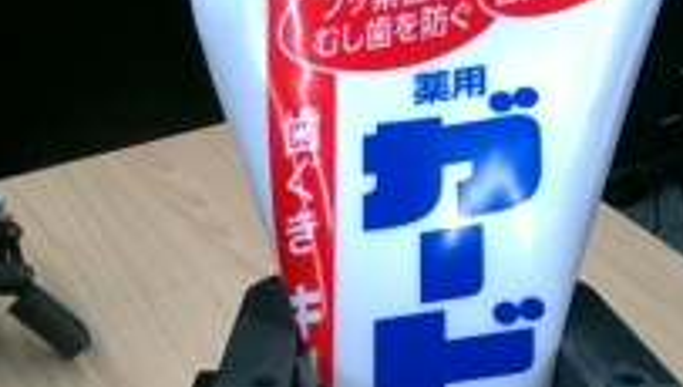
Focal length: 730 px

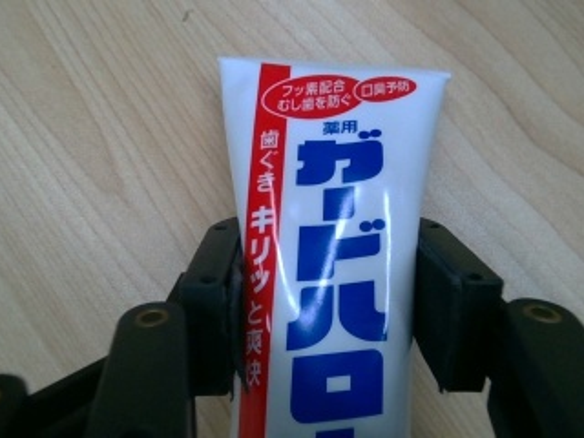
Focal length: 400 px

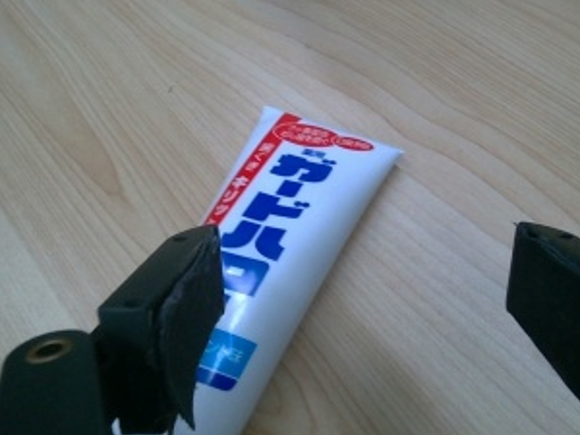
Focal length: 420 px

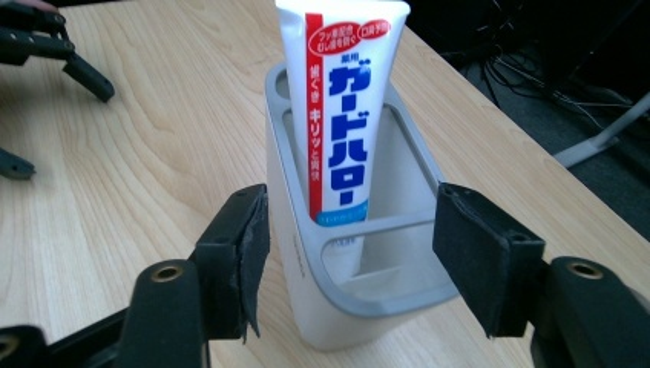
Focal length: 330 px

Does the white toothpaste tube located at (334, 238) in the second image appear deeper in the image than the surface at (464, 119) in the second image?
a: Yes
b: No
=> b
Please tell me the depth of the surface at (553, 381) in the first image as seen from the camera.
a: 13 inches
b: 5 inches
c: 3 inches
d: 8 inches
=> c
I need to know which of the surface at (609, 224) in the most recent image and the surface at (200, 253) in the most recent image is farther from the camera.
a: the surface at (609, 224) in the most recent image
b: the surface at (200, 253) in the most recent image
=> a
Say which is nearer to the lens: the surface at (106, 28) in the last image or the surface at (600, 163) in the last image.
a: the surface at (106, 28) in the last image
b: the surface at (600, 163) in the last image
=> a
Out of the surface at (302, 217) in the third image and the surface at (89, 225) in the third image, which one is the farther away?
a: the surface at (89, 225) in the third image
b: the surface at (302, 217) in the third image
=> a
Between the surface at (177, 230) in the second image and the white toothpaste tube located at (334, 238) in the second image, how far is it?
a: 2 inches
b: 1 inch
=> a
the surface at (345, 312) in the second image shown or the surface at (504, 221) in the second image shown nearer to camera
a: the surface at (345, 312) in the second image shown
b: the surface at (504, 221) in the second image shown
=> a
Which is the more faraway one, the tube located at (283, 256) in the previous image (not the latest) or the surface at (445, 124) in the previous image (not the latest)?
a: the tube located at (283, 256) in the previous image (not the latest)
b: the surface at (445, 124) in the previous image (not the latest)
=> b
